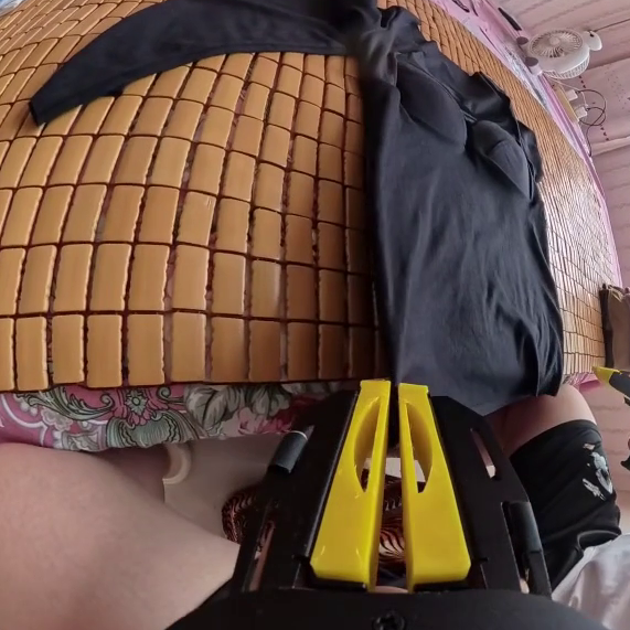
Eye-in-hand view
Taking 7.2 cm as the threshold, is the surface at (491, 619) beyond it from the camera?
no
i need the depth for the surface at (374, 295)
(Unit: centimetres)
24.3 cm
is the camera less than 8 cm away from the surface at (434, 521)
yes
